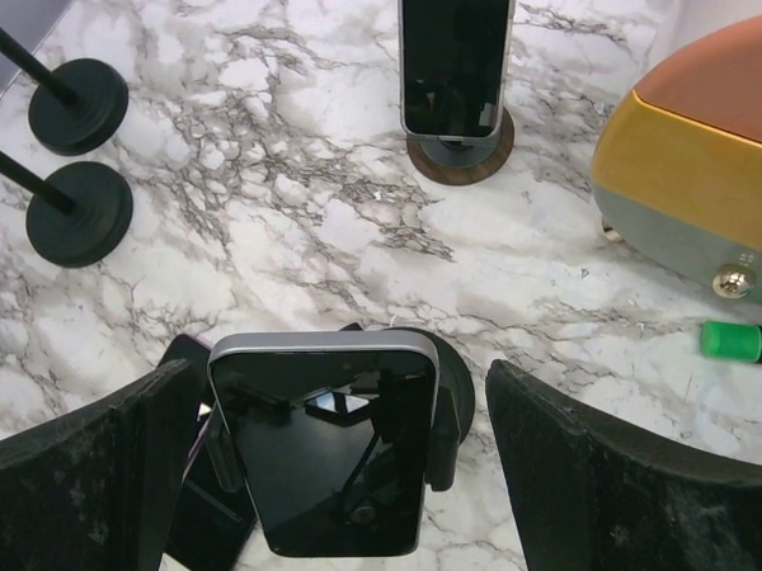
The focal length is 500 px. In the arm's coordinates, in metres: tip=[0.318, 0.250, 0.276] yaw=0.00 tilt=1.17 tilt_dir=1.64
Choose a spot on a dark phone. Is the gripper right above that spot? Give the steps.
Dark phone: pixel (212, 524)
Spot straight below the gripper: (339, 372)
Error right in the picture ≈ -0.164 m
Error up in the picture ≈ -0.073 m
Picture right, in the arm's axes = (cos(yaw), sin(yaw)) = (cos(0.00), sin(0.00)) = (1.000, 0.000)
Picture up, in the arm's axes = (-sin(yaw), cos(yaw)) = (0.000, 1.000)
Move = error right × picture right + error up × picture up = -0.164 × (1.000, 0.000) + (-0.073) × (0.000, 1.000) = (-0.164, -0.073) m
Goal = tip + move = (0.318, 0.250) + (-0.164, -0.073) = (0.154, 0.177) m
Distance to move = √((-0.164)² + (-0.073)²) = 0.180 m
Lined up (within 0.02 m)? 0.180 ≥ 0.02, so no
